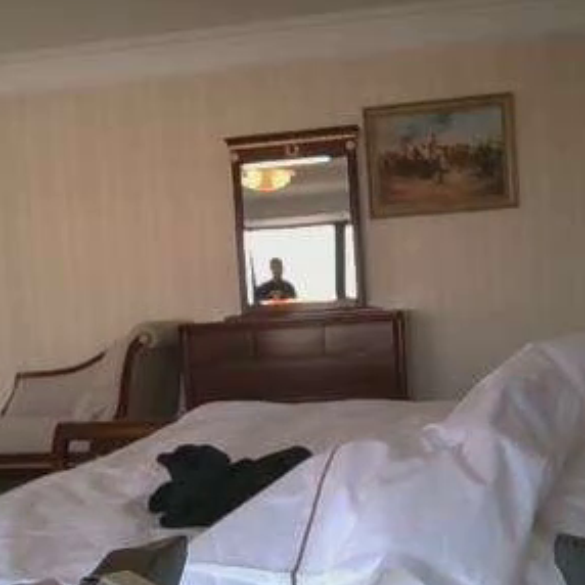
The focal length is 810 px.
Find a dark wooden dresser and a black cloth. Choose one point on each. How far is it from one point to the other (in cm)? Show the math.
Dark wooden dresser: at (287, 356), depth ≈ 405.6 cm
Black cloth: at (209, 487), depth ≈ 119.2 cm
Gap in the image plane ≈ 23.0 cm
Depth gap = 405.6 - 119.2 = 286.4 cm
Straight-line distance = √(gap in the image plane² + depth gap²) = √(23.0² + 286.4²) = 287.3 cm
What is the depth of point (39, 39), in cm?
437.3
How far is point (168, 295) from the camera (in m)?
4.60
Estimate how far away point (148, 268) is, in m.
4.61
